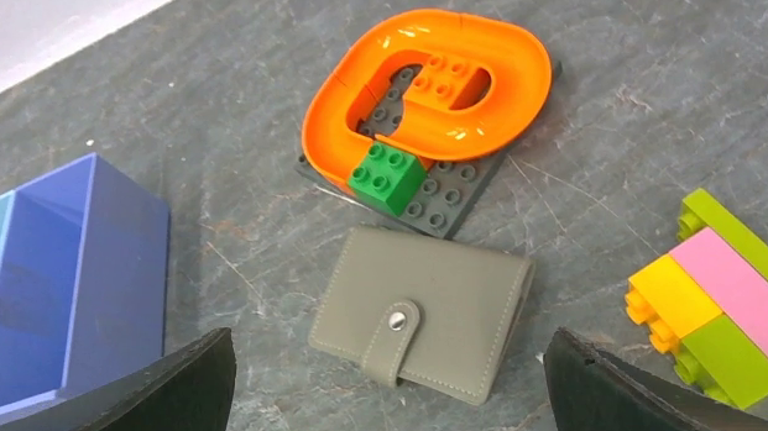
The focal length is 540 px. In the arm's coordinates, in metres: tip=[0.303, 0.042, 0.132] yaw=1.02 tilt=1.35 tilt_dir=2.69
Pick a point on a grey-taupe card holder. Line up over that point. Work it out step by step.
Grey-taupe card holder: at (426, 294)
Where the gripper would land: (495, 416)
Gap right in the image ≈ -0.027 m
Gap up in the image ≈ 0.062 m
Image right, in the arm's axes = (cos(yaw), sin(yaw)) = (cos(1.02), sin(1.02)) = (0.523, 0.852)
Image up, in the arm's axes = (-sin(yaw), cos(yaw)) = (-0.852, 0.523)
Move = gap right * image right + gap up * image up = -0.027 * (0.523, 0.852) + 0.062 * (-0.852, 0.523) = (-0.067, 0.009) m
New position = tip + move = (0.303, 0.042) + (-0.067, 0.009) = (0.236, 0.051) m
Length of the move = sqrt((-0.067)^2 + 0.009^2) = 0.068 m
Already lined up (within 0.02 m)? 0.068 >= 0.02, so no
